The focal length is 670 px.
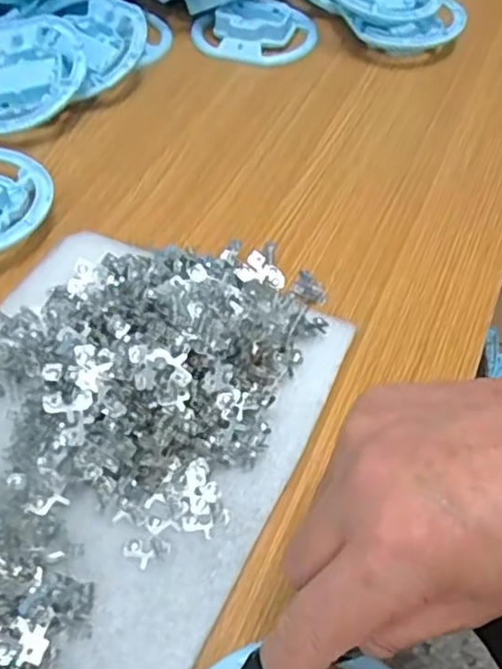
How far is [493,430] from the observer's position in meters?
0.205

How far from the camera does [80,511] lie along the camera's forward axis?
29.8 centimetres

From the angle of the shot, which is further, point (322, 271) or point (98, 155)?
point (98, 155)

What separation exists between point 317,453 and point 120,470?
9.4cm

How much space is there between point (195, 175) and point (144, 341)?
21.2 cm

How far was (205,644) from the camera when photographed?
263 mm

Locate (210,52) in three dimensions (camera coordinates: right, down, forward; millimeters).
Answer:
(-31, -228, 589)

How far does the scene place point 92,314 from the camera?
33.4 centimetres

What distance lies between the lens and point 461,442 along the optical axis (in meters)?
0.203

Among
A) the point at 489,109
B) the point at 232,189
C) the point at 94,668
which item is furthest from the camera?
the point at 489,109

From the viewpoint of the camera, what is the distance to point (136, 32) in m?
0.547

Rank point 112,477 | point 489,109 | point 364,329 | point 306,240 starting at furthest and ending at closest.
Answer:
point 489,109, point 306,240, point 364,329, point 112,477

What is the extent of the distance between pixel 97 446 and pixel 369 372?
147mm

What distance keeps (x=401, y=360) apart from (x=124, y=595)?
0.191 metres

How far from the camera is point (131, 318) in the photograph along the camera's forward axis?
32.6 cm

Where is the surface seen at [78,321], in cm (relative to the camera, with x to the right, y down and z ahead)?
(-8.1, -0.5, 33.3)

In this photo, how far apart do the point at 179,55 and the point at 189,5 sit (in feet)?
0.163

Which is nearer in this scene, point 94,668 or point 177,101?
point 94,668

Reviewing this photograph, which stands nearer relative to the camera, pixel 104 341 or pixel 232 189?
pixel 104 341

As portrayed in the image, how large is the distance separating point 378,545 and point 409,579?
1.4 centimetres

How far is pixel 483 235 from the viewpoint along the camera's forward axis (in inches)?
17.33

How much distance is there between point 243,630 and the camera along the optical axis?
0.269m

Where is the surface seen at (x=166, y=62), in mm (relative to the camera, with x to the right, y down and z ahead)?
(-67, -219, 588)
